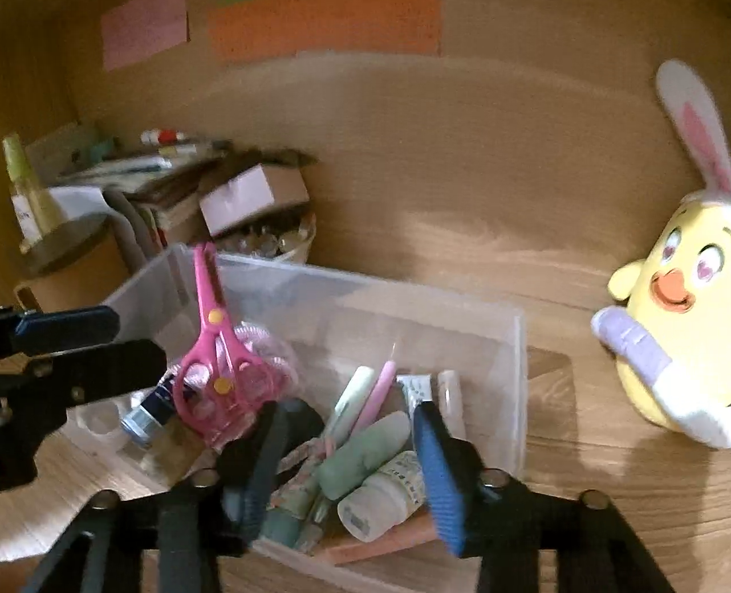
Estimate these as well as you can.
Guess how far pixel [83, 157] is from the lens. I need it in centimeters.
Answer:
31 centimeters from the camera.
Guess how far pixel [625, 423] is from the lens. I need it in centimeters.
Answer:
Maybe 21 centimeters.
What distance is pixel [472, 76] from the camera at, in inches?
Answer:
Maybe 9 inches.
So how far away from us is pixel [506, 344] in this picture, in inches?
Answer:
Roughly 8 inches.
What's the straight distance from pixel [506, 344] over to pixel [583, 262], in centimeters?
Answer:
Estimated: 17 centimeters.
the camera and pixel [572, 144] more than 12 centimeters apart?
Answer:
yes
